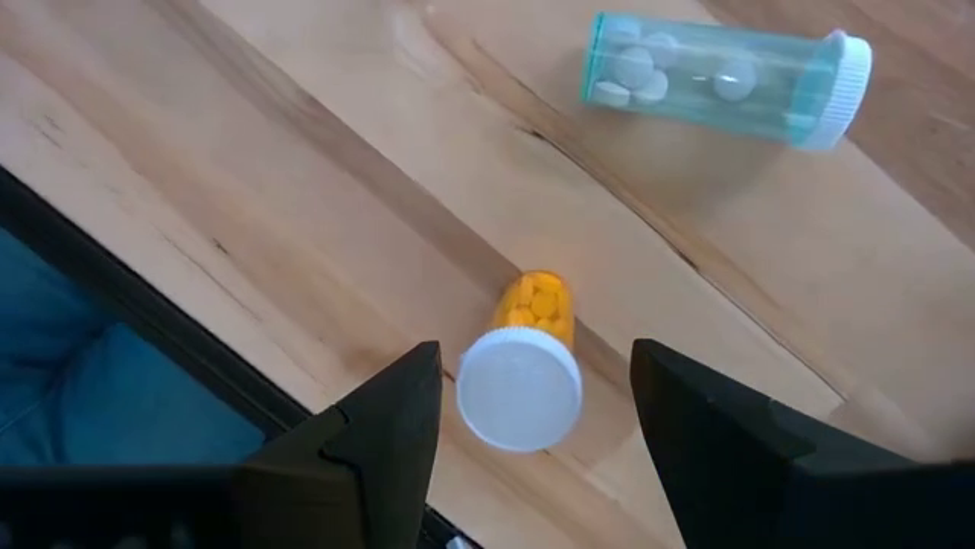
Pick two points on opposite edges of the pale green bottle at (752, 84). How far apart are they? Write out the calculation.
Real size ~ 6.5 cm
Edge pixels: (584, 71), (865, 94)
Apparent size = sqrt((865 - 584)**2 + (94 - 71)**2) = 282 px
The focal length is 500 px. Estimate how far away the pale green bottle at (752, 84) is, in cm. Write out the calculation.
Distance = focal length * real size / apparent size = 500 * 6.5 / 282 = 11.5 cm
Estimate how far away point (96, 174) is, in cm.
16.9
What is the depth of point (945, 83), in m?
0.129
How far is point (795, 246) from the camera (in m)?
0.146
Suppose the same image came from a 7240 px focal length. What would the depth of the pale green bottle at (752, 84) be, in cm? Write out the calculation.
Distance = focal length * real size / apparent size = 7240 * 6.5 / 282 = 166.9 cm
